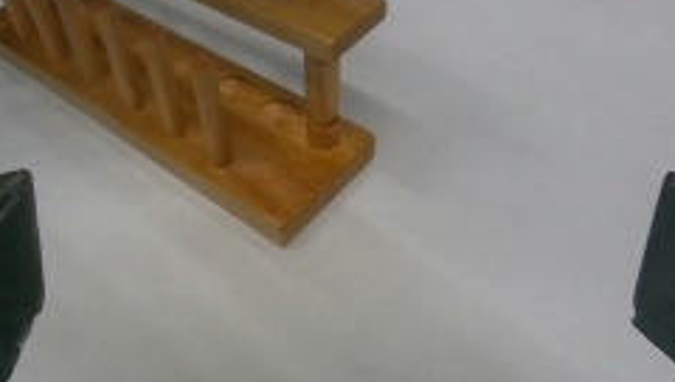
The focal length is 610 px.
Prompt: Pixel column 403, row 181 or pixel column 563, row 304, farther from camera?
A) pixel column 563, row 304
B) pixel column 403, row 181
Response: B

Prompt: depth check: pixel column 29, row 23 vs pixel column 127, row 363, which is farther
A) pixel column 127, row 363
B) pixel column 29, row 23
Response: B

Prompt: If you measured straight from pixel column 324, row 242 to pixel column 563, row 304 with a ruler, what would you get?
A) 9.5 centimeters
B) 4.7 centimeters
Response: A

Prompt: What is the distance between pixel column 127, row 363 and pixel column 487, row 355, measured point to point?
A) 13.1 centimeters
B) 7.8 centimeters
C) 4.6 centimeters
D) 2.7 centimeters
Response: A

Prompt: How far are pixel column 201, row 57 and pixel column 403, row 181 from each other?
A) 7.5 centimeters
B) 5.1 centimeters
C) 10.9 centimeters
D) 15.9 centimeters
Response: C

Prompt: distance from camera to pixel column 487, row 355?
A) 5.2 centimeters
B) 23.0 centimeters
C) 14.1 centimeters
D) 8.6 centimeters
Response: B

